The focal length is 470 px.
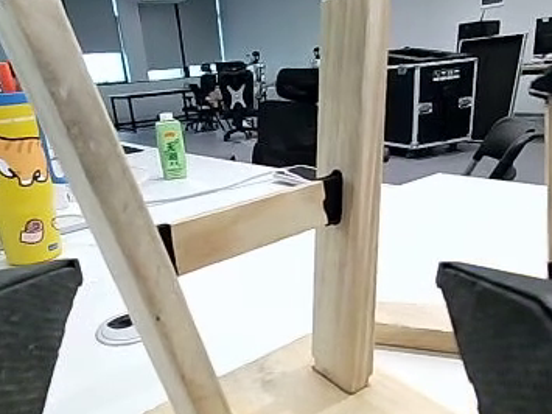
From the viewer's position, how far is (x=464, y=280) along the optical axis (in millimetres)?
86

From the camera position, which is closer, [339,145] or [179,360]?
[179,360]

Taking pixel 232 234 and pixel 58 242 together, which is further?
pixel 58 242

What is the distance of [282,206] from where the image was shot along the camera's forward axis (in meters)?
0.240

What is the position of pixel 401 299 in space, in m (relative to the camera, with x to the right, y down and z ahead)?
(0.112, 0.083, 0.419)

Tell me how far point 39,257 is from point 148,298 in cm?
48.2

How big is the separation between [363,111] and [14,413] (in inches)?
8.56

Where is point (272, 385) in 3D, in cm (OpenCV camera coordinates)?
(-0.2, 10.8, 27.8)

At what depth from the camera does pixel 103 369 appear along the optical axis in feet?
1.130

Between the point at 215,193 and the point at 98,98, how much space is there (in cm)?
71.1

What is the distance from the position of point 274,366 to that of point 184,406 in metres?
0.097

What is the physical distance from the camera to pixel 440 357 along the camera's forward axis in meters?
0.334

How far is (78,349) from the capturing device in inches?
14.79

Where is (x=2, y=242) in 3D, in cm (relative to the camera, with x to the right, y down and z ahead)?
(-35.4, 4.5, 59.0)

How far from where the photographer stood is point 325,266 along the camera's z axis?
27.2cm

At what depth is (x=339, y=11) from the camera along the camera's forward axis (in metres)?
0.254

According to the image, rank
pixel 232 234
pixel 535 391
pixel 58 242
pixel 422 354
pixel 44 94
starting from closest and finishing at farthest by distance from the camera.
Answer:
pixel 535 391 < pixel 44 94 < pixel 232 234 < pixel 422 354 < pixel 58 242

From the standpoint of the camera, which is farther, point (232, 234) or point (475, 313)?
point (232, 234)

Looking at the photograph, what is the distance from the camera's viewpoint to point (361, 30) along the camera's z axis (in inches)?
9.72

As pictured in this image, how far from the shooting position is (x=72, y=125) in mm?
168

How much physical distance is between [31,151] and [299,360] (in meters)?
0.446

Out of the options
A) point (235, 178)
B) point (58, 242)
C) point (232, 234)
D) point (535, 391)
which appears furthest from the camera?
point (235, 178)

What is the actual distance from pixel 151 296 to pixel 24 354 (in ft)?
0.379
